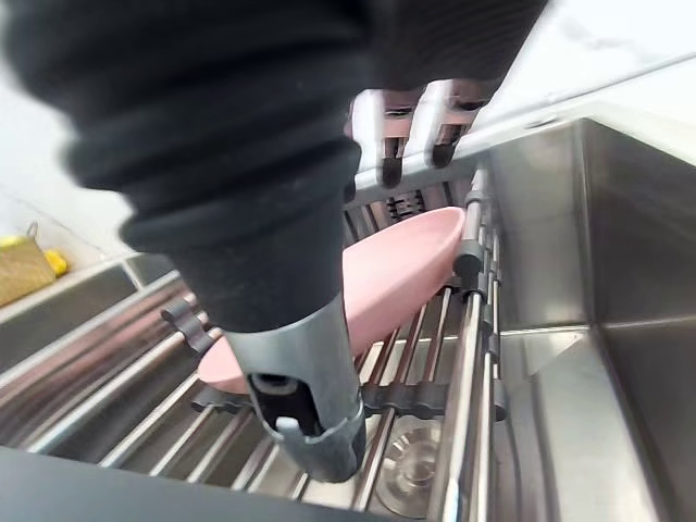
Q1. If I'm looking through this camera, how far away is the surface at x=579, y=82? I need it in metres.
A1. 0.325m.

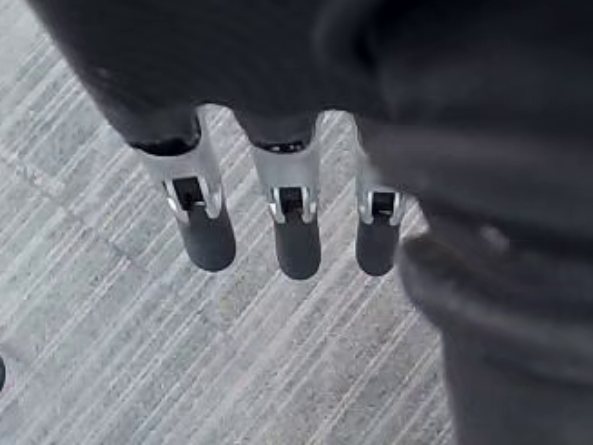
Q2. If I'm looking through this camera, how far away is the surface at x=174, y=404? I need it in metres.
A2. 0.618m.

